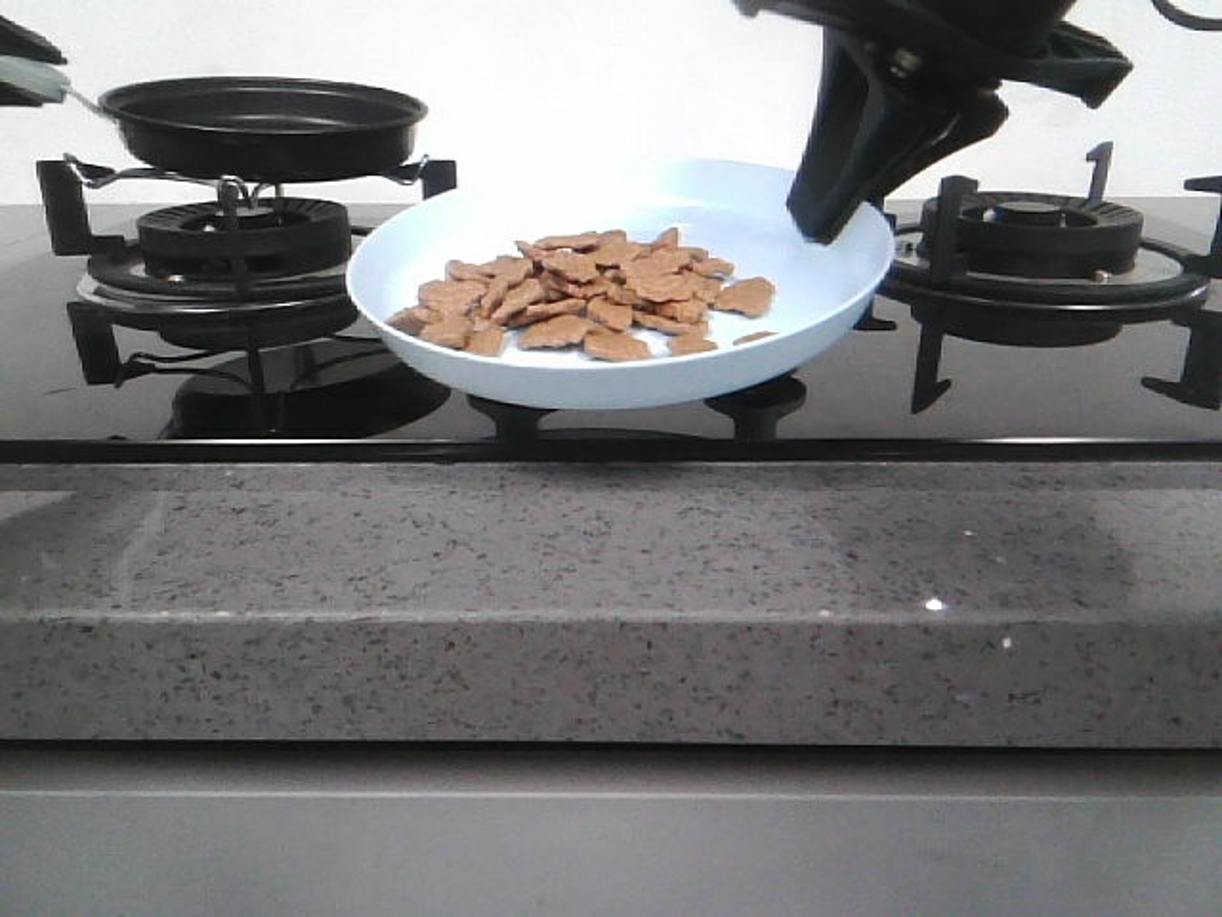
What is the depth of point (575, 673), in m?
0.239
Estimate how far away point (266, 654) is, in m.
0.239
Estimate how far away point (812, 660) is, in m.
0.236
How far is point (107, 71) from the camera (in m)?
0.761
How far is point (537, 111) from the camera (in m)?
0.762
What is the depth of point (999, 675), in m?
0.236
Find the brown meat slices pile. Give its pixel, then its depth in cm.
(642, 295), 30.0 cm
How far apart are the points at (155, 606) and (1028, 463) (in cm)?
26.4
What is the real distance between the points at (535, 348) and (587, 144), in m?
0.523
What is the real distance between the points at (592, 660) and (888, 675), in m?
0.075
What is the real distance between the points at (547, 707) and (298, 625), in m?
0.066
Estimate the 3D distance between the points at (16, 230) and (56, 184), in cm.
37.7
